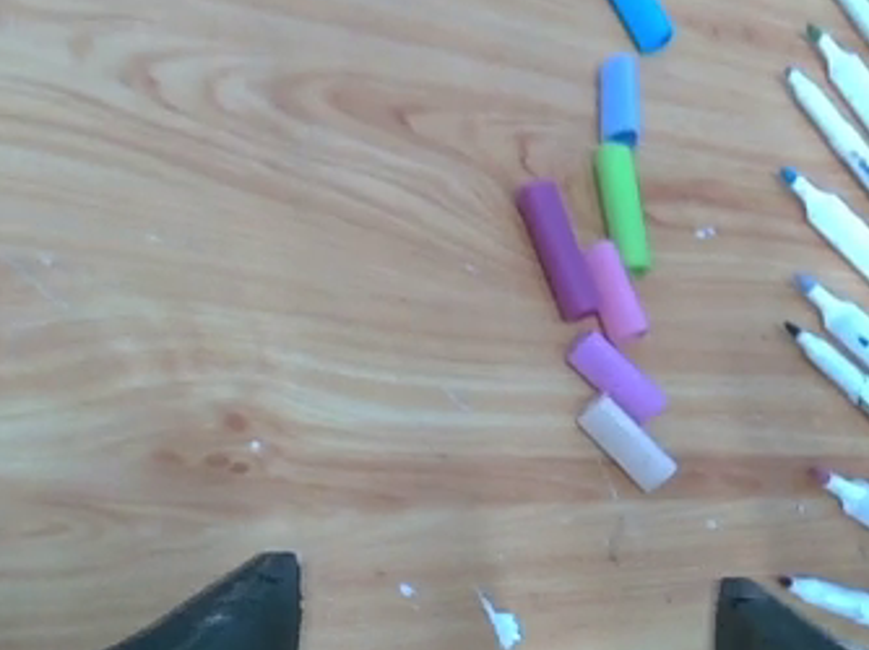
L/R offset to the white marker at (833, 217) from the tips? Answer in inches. Probably 4.5 inches right.
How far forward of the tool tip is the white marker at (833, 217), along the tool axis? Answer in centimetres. Something like 22.9 centimetres.
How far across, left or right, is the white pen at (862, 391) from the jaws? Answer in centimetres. 11.9 centimetres right to line up with the white pen at (862, 391).
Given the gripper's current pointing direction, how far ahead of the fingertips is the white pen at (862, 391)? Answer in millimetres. Close to 166 millimetres.
